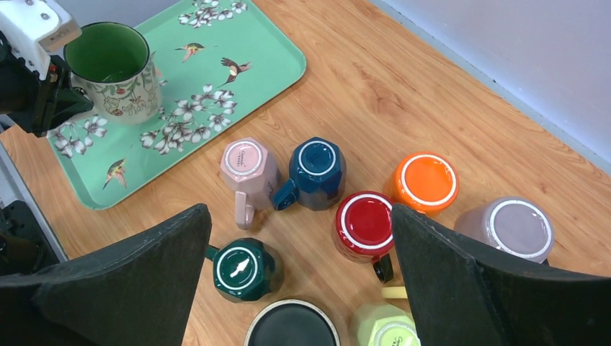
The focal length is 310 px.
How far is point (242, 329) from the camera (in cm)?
42.8
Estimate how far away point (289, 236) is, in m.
0.47
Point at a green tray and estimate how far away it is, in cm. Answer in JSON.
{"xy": [100, 148], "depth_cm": 53.4}
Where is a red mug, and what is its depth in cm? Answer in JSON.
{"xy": [363, 241], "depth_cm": 37.6}
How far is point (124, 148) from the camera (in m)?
0.53
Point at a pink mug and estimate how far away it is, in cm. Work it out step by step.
Position in the image: (248, 166)
Edges: (231, 188), (280, 174)
Size in the image = sqrt((280 - 231)**2 + (188 - 174)**2) = 51 px
Real size ~ 6.9 cm
Distance = focal length * real size / size in the image = 310 * 6.9 / 51 = 41.9 cm
